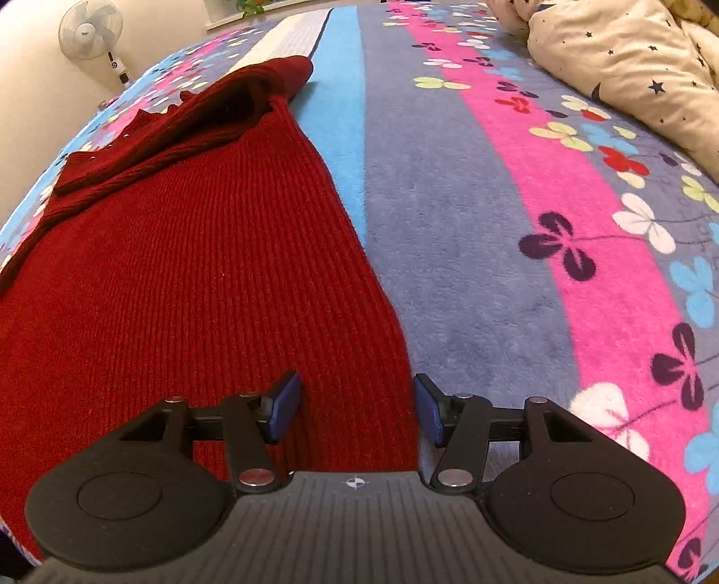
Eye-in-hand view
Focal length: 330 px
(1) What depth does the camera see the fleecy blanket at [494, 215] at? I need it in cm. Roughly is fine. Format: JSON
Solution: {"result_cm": 22}
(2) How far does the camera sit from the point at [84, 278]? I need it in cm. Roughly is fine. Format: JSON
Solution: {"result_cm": 21}
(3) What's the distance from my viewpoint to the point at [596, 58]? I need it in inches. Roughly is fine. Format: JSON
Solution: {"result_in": 11}
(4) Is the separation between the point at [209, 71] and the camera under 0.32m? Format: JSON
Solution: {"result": false}
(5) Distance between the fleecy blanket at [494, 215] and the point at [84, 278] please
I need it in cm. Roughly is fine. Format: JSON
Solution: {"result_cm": 32}
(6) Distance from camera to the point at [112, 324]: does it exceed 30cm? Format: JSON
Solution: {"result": false}
